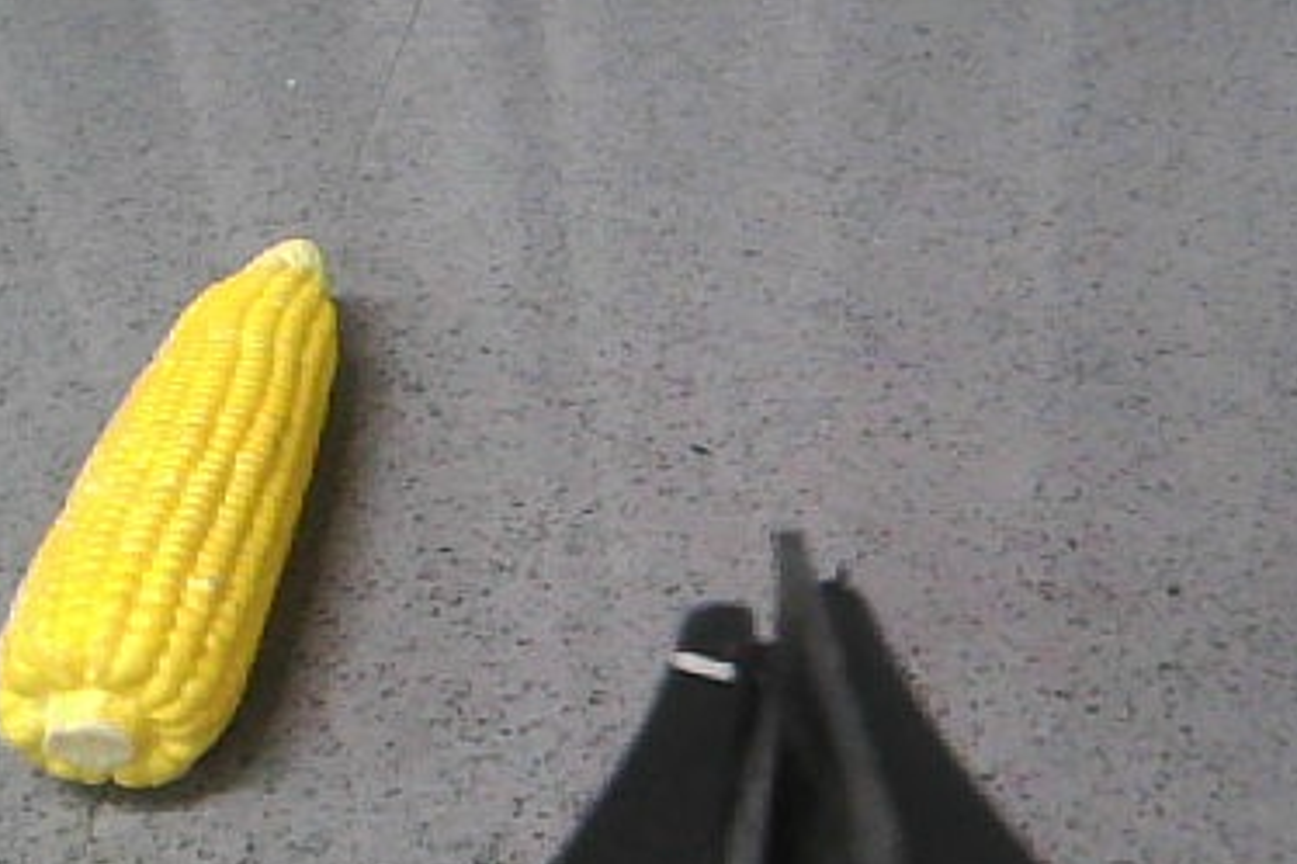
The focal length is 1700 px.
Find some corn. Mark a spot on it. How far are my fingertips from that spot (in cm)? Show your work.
Where the fingertips would meet: pixel (796, 730), depth ≈ 11.7 cm
Corn: pixel (143, 598), depth ≈ 34.7 cm
Ahead = object depth − fingertip depth = 34.7 − 11.7 = 23.0 cm
Right of the fingertips ≈ -12.6 cm
Down from the fingertips ≈ 3.6 cm
Distance = √(ahead² + right² + down²) = √(23.0² + (-12.6)² + 3.6²) = 26.5 cm
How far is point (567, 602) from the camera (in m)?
0.406
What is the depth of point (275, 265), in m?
0.470
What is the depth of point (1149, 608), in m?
0.397
